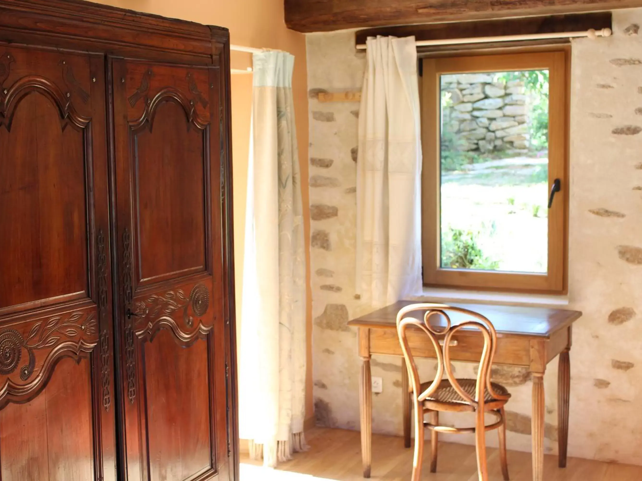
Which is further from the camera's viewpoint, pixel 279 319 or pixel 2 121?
pixel 279 319

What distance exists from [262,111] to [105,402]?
6.12 feet

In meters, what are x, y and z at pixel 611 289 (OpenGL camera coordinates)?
(1.40, -0.24, -3.94)

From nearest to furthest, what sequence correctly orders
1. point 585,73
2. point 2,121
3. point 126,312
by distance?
point 2,121 → point 126,312 → point 585,73

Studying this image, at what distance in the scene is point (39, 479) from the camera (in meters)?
2.15

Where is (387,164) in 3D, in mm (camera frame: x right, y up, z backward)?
(351, 399, -4257)

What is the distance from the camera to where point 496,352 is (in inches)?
136

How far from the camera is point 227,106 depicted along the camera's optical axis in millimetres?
2825

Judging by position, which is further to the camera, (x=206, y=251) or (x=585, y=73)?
(x=585, y=73)

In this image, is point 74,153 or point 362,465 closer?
point 74,153

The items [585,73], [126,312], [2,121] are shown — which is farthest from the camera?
[585,73]

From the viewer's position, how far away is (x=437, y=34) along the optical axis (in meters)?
4.15

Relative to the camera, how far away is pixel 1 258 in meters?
2.01

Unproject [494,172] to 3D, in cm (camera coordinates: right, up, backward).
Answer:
(91, 36, -427)

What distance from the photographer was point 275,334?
3.90 m

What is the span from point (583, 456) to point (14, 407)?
296 centimetres

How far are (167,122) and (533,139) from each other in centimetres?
226

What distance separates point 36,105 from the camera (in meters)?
2.08

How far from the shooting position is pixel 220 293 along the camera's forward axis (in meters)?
2.84

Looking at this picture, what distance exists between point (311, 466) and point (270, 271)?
1001 millimetres

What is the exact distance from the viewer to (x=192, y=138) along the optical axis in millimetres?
2665

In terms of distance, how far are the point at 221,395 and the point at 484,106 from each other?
2230 millimetres

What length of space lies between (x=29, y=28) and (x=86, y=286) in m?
0.71
